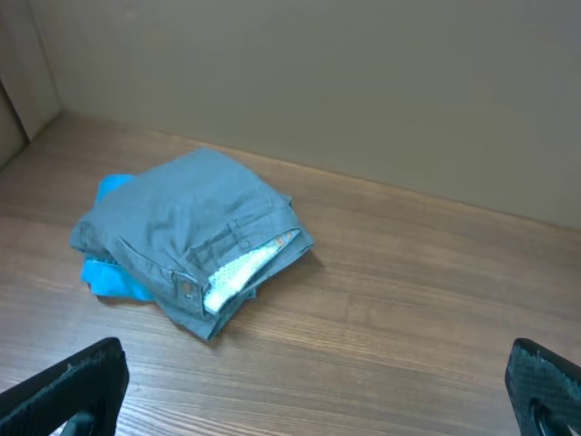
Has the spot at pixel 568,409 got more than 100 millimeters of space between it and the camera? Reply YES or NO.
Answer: NO
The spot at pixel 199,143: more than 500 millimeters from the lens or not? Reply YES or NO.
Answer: YES
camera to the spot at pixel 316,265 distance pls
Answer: 661 millimeters
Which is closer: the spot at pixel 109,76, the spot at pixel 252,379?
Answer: The spot at pixel 252,379
